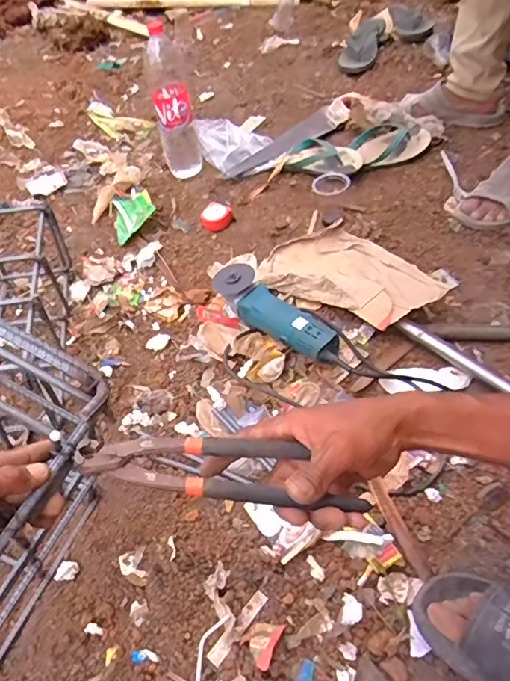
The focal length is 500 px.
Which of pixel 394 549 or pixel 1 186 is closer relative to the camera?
pixel 394 549

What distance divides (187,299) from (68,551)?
490 mm

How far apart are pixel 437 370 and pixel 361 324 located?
140 millimetres

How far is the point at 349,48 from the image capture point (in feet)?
4.79

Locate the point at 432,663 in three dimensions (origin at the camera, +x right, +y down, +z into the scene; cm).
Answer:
(19.8, 36.1, 55.1)

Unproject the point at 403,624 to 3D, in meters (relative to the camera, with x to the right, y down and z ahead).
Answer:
(0.174, 0.333, 0.579)

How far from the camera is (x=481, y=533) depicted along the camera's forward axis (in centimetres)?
64.0

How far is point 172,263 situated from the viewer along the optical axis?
3.358 feet

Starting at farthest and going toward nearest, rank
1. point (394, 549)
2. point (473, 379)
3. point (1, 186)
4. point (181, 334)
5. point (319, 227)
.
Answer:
1. point (1, 186)
2. point (319, 227)
3. point (181, 334)
4. point (473, 379)
5. point (394, 549)

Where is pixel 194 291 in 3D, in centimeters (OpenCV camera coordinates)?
(-11.8, -9.3, 96.1)

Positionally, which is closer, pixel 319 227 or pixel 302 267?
pixel 302 267

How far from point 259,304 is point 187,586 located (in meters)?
0.45

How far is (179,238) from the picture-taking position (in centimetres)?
107.7

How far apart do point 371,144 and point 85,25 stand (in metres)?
1.13

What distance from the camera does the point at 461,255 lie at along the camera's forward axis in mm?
992

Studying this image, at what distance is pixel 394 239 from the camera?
104.6 centimetres

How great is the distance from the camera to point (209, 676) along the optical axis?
1.785ft

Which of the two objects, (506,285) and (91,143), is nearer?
(506,285)

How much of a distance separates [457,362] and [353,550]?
33.6 centimetres

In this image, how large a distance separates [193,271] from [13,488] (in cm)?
72.3

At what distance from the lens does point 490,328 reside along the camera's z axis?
0.86 m

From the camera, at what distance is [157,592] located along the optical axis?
60.1 centimetres

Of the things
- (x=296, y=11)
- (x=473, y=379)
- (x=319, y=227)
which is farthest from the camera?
(x=296, y=11)
